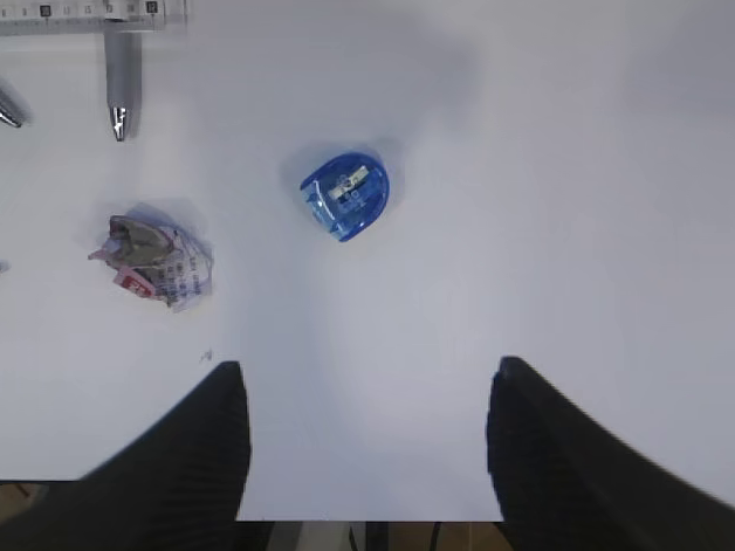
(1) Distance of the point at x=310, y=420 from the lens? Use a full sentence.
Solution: The distance between the lens and the point at x=310, y=420 is 315 millimetres.
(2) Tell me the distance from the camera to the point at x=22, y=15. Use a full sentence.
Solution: Looking through the camera, the point at x=22, y=15 is about 271 millimetres away.
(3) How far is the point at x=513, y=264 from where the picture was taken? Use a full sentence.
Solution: The point at x=513, y=264 lies at roughly 292 millimetres from the camera.
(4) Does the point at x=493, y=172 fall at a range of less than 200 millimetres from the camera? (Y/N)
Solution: N
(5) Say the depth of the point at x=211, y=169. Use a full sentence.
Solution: The point at x=211, y=169 is at a depth of 288 millimetres.
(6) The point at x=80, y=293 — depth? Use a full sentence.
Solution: In this image, the depth of the point at x=80, y=293 is roughly 305 millimetres.
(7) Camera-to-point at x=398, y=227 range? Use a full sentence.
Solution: The camera is separated from the point at x=398, y=227 by 290 millimetres.
